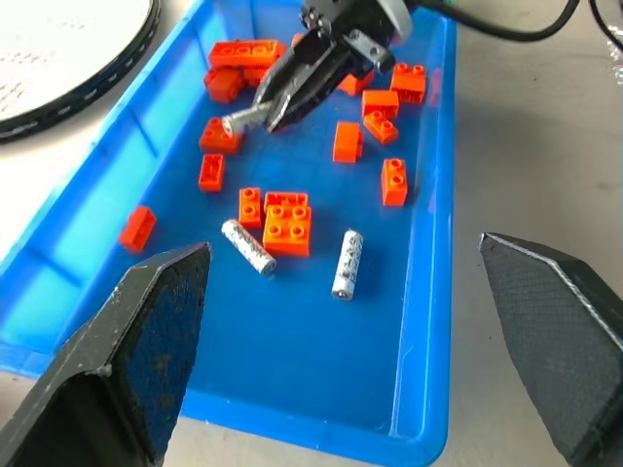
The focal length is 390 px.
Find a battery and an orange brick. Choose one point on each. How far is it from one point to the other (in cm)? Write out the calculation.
Battery: pixel (235, 233), depth ≈ 26.2 cm
Orange brick: pixel (394, 172), depth ≈ 27.5 cm
Offset across the image ≈ 11.9 cm
Depth offset = 27.5 - 26.2 = 1.3 cm
Total distance = sqrt(offset across the image^2 + depth offset^2) = sqrt(11.9^2 + 1.3^2) = 12.0 cm
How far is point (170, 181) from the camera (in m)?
0.302
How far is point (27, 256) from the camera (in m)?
0.210
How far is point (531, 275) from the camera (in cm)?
8.0
